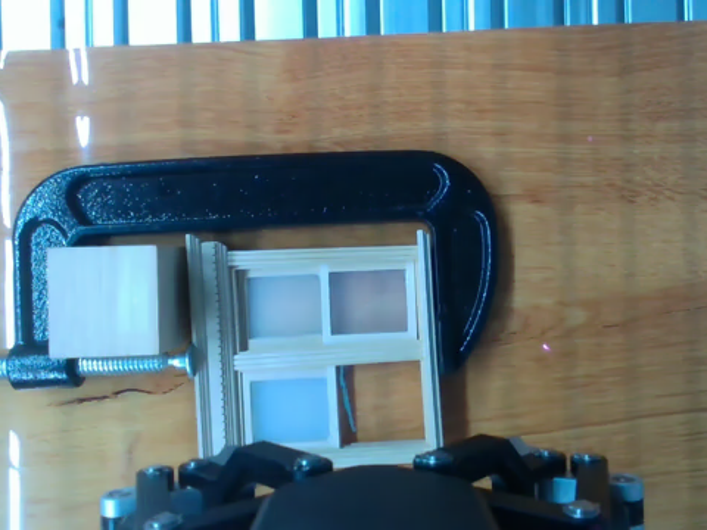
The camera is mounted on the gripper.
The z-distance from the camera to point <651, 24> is 42.1 cm.
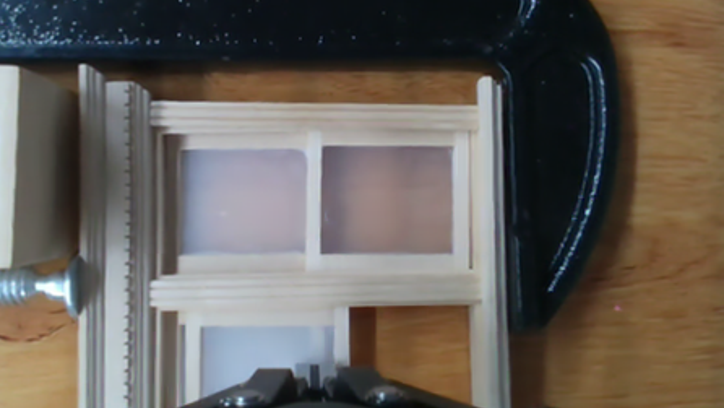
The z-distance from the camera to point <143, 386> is 26.0 cm.
